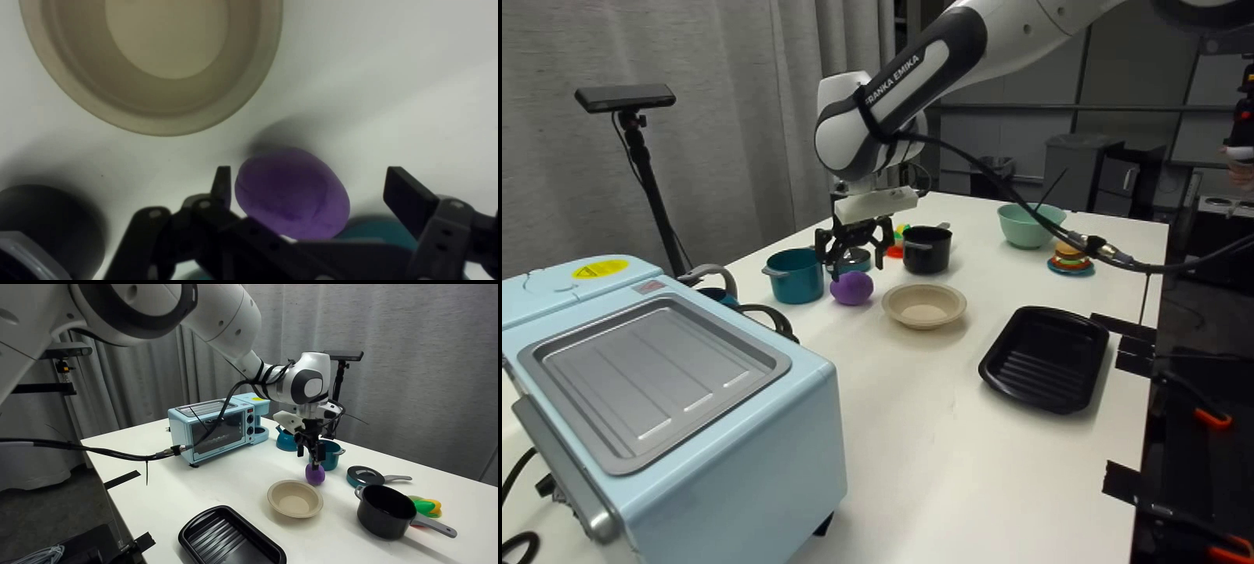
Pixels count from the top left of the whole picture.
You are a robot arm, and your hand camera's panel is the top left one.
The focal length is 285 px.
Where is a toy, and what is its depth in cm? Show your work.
Position in the image: (292, 194)
Endpoints: (244, 162), (344, 225)
Apparent span = √((344 − 244)² + (225 − 162)²) = 118 px
Physical span ≈ 8.1 cm
Distance = focal length × physical span ÷ apparent span = 285 × 8.1 ÷ 118 = 19.6 cm
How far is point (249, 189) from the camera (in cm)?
19.0
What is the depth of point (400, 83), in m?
0.216
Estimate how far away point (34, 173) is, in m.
0.250
